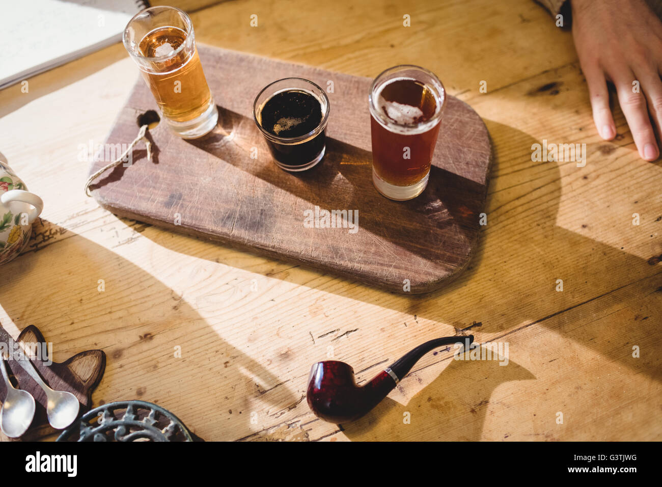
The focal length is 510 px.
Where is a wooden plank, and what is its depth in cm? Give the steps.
Pixel: (282, 198)
Opposite edges: (106, 142), (477, 215)
Apparent size = sqrt((477 - 106)^2 + (215 - 142)^2) = 378 px
Real size: about 33.7 cm
Distance = focal length * real size / apparent size = 510 * 33.7 / 378 = 45.5 cm
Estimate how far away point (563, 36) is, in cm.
53.6
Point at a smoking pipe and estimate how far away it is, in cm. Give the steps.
Pixel: (357, 398)
Opposite edges: (308, 405), (472, 337)
Apparent size = sqrt((472 - 308)^2 + (405 - 337)^2) = 178 px
Real size: about 13.2 cm
Distance = focal length * real size / apparent size = 510 * 13.2 / 178 = 37.8 cm
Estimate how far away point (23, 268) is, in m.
0.458
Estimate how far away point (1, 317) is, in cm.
44.0
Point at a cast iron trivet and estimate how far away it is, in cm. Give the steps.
Pixel: (128, 425)
Opposite edges: (59, 435), (201, 439)
Apparent size = sqrt((201 - 59)^2 + (439 - 435)^2) = 142 px
Real size: about 10.9 cm
Distance = focal length * real size / apparent size = 510 * 10.9 / 142 = 39.1 cm
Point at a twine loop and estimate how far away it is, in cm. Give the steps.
Pixel: (121, 157)
Opposite edges: (85, 187), (146, 137)
Apparent size = sqrt((146 - 85)^2 + (187 - 137)^2) = 79 px
Real size: about 7.4 cm
Distance = focal length * real size / apparent size = 510 * 7.4 / 79 = 47.8 cm
